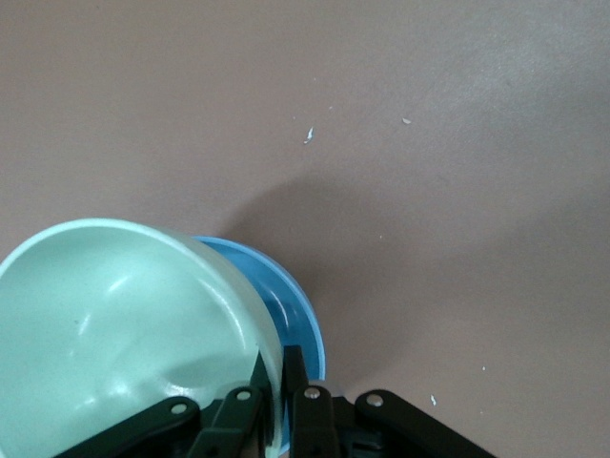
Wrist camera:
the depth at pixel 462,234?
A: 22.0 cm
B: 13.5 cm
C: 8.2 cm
A
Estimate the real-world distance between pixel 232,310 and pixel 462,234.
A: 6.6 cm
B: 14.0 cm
B
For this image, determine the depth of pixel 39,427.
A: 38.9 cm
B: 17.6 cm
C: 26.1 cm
B
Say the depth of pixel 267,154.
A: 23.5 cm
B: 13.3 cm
A
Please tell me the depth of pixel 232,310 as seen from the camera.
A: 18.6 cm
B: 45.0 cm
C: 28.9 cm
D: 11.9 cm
A
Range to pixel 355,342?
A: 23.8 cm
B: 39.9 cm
A
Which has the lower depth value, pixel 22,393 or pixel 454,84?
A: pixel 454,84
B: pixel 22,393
B
